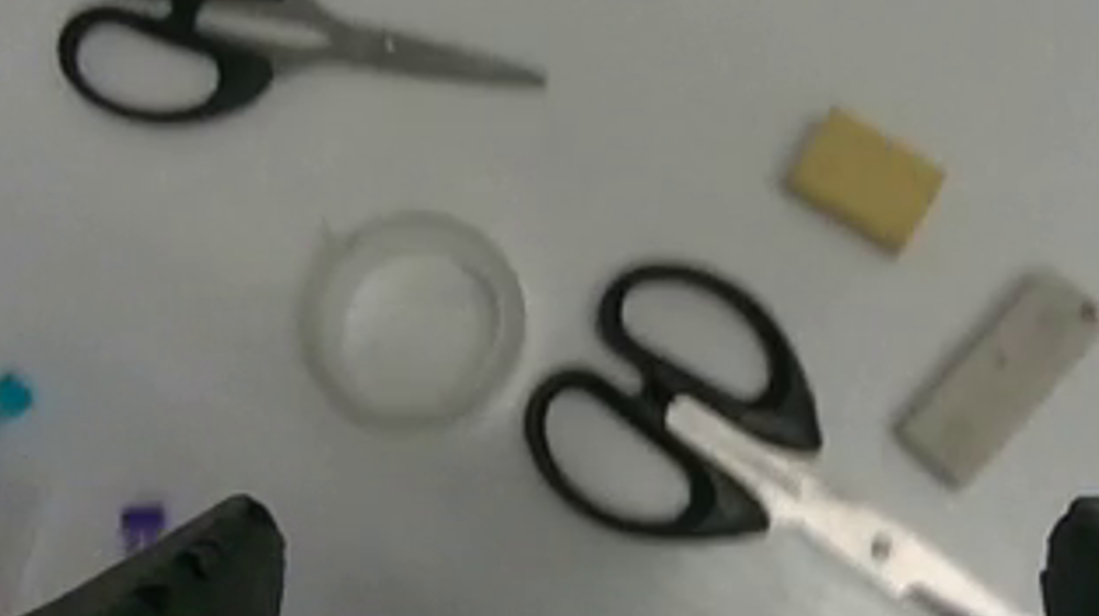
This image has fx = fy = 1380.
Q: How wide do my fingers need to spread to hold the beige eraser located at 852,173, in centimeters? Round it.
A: 2 cm
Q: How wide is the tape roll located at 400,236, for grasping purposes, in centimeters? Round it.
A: 5 cm
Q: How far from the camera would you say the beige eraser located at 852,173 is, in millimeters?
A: 323 mm
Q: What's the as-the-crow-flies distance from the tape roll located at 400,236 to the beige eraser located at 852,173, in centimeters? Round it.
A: 11 cm
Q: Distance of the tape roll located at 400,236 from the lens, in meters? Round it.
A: 0.33 m
